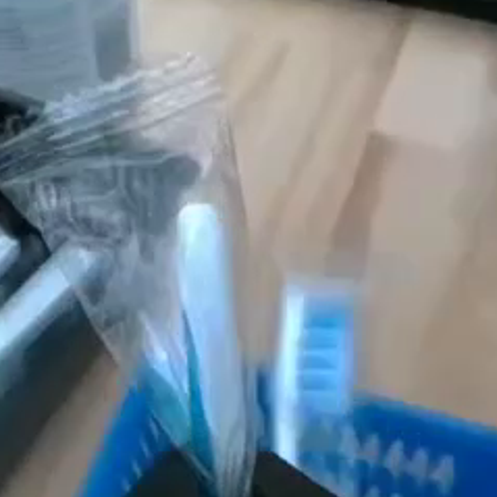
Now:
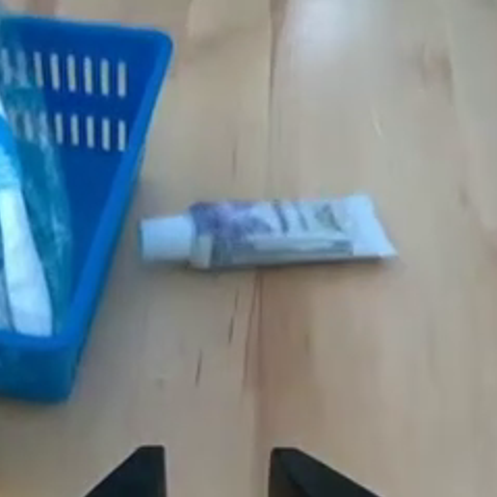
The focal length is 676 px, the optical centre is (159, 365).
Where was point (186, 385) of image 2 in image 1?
out of view
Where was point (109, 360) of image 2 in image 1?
out of view
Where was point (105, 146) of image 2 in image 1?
out of view
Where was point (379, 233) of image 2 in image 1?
out of view
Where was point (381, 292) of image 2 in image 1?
out of view
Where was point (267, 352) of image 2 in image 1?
out of view
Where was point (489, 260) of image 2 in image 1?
out of view
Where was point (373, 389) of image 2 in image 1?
out of view
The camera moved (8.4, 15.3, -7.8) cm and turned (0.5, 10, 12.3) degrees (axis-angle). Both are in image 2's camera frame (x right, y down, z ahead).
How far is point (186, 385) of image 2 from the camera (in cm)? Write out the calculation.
Same point in image 1: out of view, so can't triangulate
Estimated depth: about 24.0 cm
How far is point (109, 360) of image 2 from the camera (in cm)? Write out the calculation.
Same point in image 1: out of view, so can't triangulate
Estimated depth: about 24.6 cm
